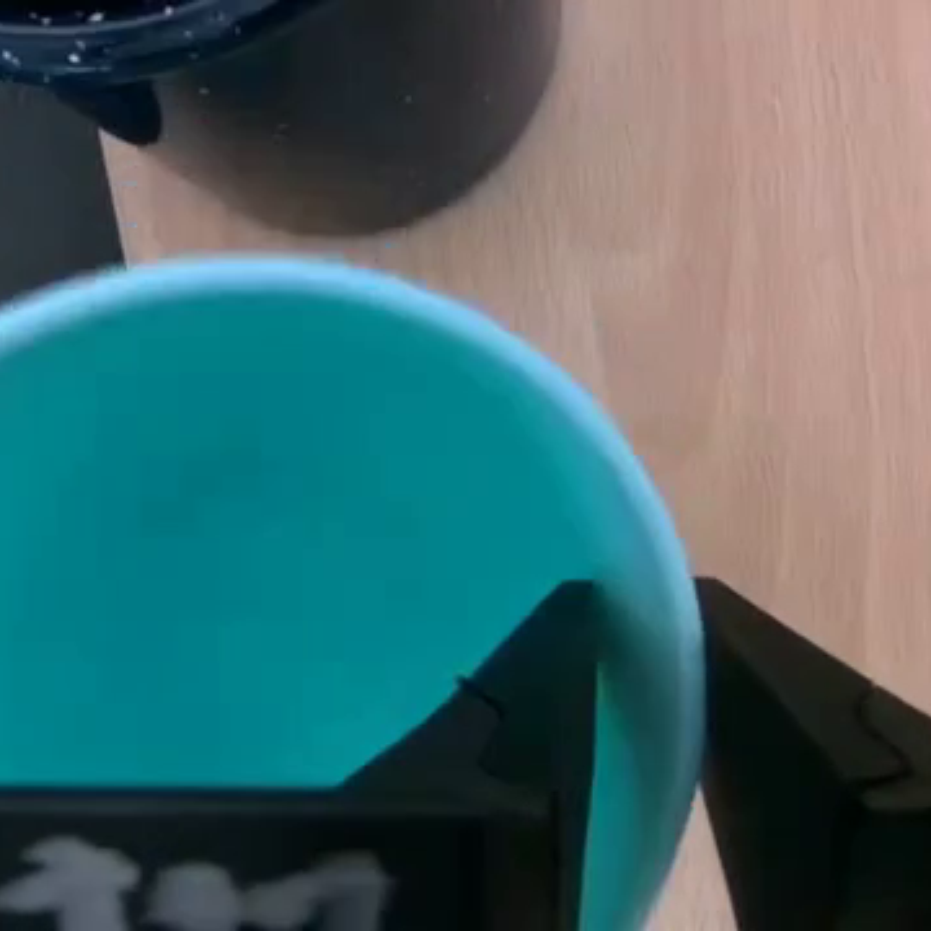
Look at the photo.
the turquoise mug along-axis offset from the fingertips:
0.6 centimetres
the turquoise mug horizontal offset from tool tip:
6.6 centimetres left
